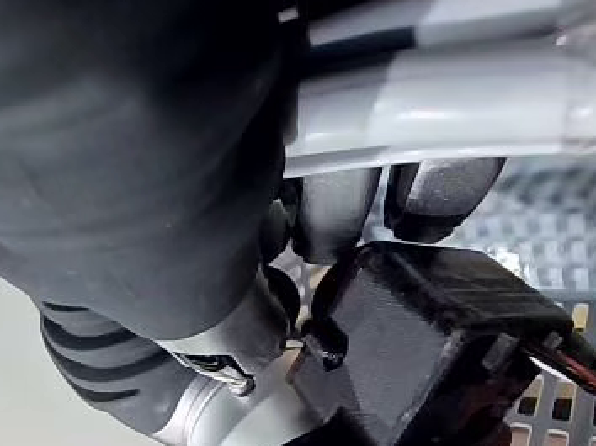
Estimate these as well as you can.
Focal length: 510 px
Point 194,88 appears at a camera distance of 6.0 cm.
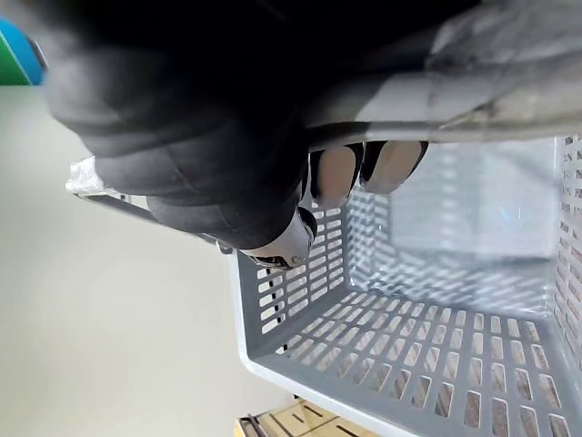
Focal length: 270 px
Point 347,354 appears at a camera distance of 27.0 cm.
